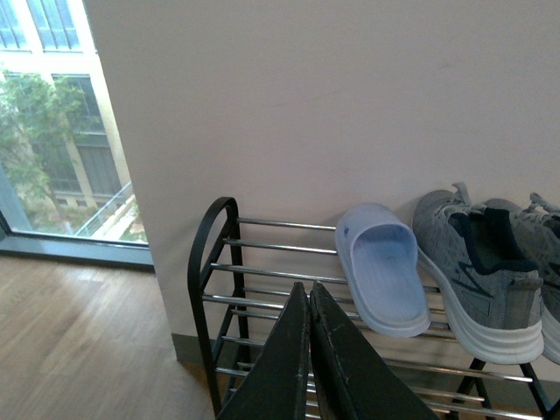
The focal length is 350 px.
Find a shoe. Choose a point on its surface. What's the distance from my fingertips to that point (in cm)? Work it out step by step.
Where the fingertips would meet: pixel (307, 292), depth: about 10.0 cm
Shoe: pixel (488, 283), depth: about 32.3 cm
Ahead = object depth - fingertip depth = 32.3 - 10.0 = 22.3 cm
Right of the fingertips: about 18.7 cm
Down from the fingertips: about 4.3 cm
Straight-line distance = sqrt(ahead^2 + right^2 + down^2) = sqrt(22.3^2 + 18.7^2 + 4.3^2) = 29.4 cm
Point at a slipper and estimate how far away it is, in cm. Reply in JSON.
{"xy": [376, 244], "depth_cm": 48.0}
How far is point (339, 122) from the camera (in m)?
0.508
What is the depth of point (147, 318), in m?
1.026
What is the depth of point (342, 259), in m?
0.460
